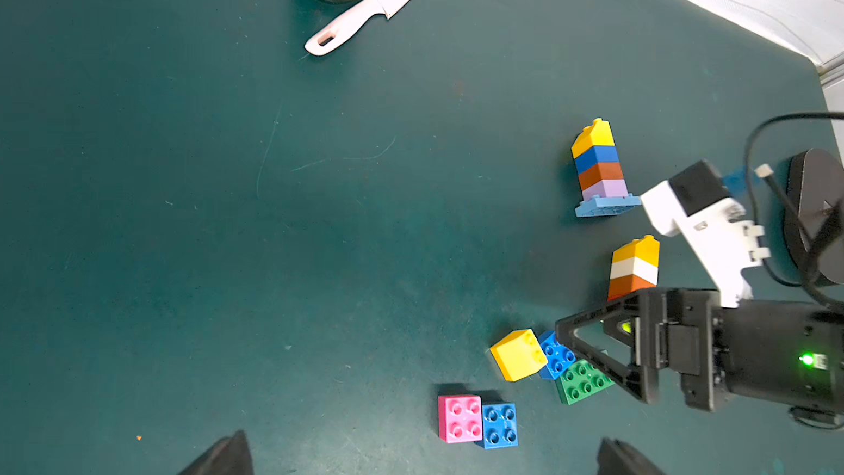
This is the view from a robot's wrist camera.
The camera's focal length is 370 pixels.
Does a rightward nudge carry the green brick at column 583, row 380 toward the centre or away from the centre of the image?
away from the centre
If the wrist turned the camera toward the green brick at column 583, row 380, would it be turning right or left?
right
